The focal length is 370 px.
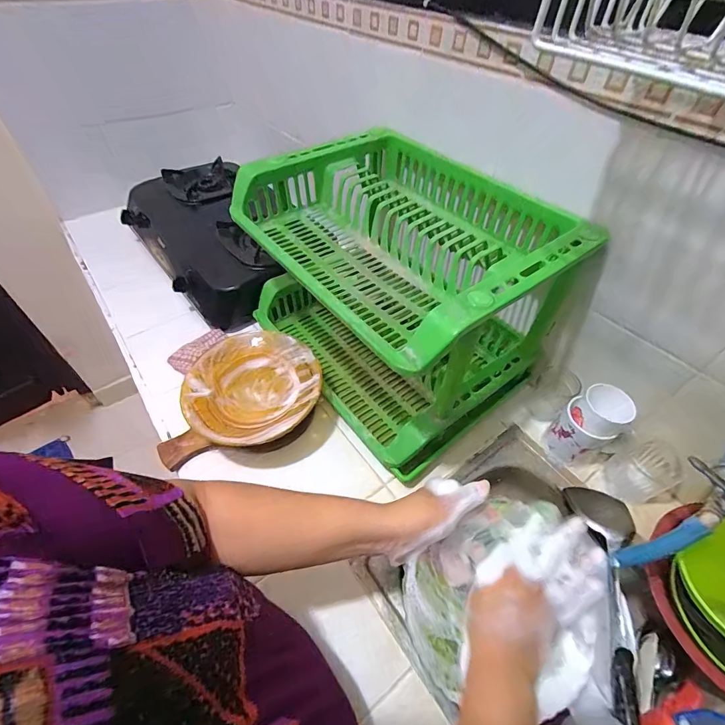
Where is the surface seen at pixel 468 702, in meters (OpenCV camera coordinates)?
(0.093, 0.299, 0.329)

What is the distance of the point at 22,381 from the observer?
1548mm

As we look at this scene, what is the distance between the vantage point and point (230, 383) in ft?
2.16

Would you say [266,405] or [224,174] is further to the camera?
[224,174]

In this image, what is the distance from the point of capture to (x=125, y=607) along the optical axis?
0.726 ft

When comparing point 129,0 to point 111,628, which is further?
point 129,0

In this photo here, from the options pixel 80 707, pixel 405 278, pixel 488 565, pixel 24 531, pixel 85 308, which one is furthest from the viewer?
pixel 85 308

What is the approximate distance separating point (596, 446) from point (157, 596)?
63.6 cm

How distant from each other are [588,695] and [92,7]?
59.78 inches

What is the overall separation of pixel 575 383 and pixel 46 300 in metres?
1.62

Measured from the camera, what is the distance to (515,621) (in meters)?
0.35

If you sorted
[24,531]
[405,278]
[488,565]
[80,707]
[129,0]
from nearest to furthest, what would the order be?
[80,707], [24,531], [488,565], [405,278], [129,0]

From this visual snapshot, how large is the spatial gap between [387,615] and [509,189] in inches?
25.82

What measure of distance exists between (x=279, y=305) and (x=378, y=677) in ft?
2.20

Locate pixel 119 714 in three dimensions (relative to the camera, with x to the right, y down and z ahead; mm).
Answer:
(-121, 175, 185)

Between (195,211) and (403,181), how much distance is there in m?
0.58

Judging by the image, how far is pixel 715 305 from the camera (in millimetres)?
469

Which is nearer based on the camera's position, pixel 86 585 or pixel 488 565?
pixel 86 585

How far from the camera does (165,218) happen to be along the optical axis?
1.02 m

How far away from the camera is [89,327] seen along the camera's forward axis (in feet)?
4.66

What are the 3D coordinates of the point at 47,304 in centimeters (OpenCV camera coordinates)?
(-110.3, -20.3, 130.8)

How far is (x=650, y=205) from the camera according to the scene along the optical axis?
1.558 feet

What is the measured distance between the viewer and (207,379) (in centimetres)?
65.5
